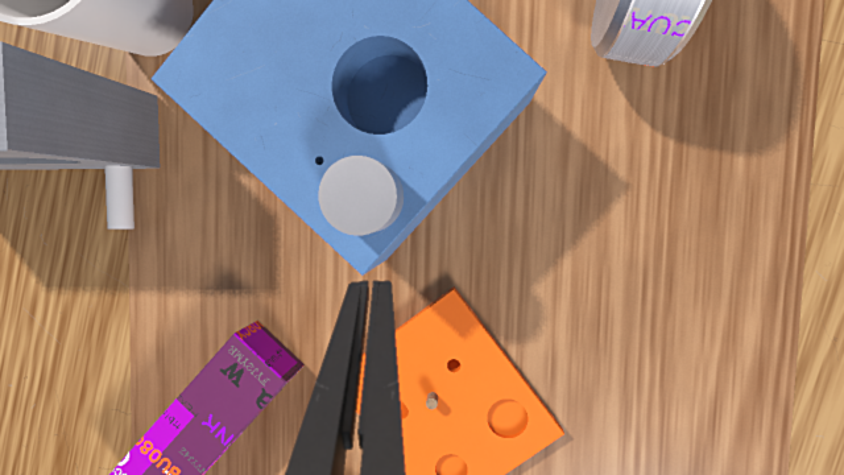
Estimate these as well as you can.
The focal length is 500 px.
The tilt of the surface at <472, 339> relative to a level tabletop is 0 degrees.
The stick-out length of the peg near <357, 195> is 2.2cm.
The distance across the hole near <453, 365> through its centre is 0.8cm.
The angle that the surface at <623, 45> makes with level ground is 77 degrees.
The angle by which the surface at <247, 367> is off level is 0 degrees.
